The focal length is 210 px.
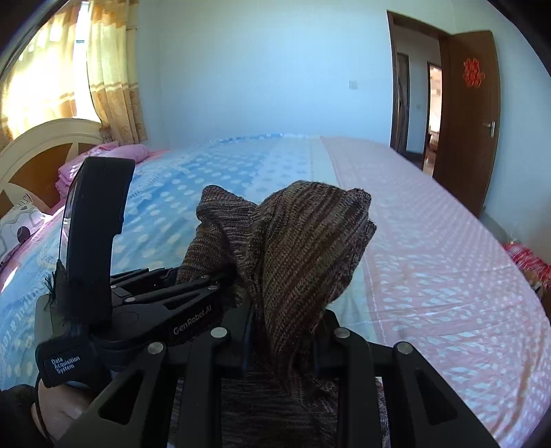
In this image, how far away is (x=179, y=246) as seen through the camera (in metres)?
0.341

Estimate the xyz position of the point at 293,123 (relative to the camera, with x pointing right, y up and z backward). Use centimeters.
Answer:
(16.3, 115.7, -193.5)

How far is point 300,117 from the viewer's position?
188.7 cm

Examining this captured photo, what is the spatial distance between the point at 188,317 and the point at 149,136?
2291 mm

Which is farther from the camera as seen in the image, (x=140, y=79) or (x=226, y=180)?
(x=140, y=79)

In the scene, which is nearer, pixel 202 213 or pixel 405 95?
pixel 202 213

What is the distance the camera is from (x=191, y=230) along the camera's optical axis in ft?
1.227

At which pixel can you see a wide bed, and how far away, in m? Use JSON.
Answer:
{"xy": [448, 276], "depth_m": 0.235}

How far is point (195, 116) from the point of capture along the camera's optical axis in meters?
1.940

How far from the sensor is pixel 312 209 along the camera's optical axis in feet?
0.315

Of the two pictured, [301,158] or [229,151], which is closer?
[301,158]

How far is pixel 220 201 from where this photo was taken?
0.203 meters

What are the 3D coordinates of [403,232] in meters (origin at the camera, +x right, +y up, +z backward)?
(0.224, 0.010, -0.332)

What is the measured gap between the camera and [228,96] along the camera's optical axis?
1808mm

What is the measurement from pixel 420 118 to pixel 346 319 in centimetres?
433.8

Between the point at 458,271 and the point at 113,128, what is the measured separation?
6.582ft

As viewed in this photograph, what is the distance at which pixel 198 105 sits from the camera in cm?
186.7

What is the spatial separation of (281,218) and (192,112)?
2.466 meters
